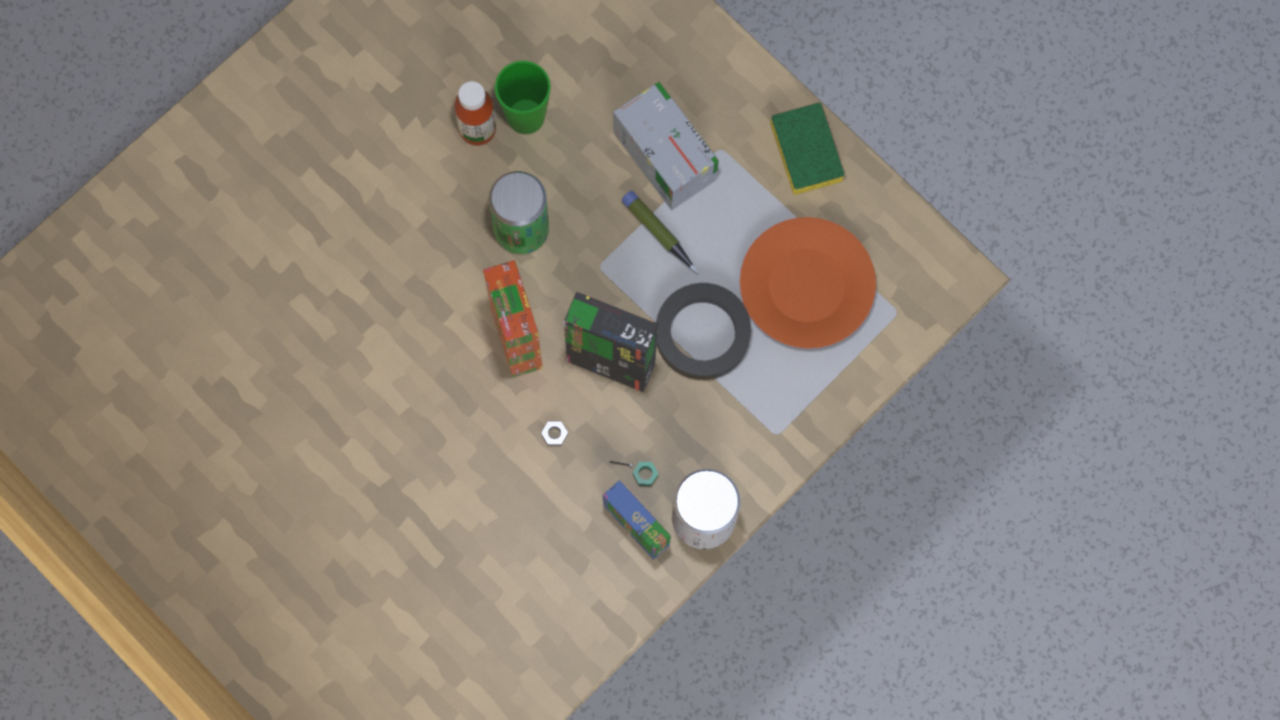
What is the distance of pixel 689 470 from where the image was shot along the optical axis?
2.672 meters

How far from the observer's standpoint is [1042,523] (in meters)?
3.418

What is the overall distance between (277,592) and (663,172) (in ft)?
2.157

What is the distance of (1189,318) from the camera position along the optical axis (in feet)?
11.472

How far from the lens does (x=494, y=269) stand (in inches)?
100.29

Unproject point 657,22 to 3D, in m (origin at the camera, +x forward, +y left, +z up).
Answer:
(2.805, -0.021, 0.412)

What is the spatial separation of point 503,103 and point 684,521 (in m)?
0.534

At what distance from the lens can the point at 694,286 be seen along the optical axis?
2698 mm

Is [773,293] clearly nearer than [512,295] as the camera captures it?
No

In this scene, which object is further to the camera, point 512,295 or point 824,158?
point 824,158

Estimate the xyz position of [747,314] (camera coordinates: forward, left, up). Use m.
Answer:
(2.690, -0.126, 0.053)

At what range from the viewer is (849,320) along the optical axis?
2.701 m

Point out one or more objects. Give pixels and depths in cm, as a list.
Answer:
- box [665, 145]: 268.6 cm

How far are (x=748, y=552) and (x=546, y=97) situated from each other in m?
0.976

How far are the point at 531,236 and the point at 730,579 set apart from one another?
900mm

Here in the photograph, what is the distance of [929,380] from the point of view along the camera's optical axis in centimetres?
346.9

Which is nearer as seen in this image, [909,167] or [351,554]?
[351,554]

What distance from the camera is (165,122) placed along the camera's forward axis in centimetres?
276.8
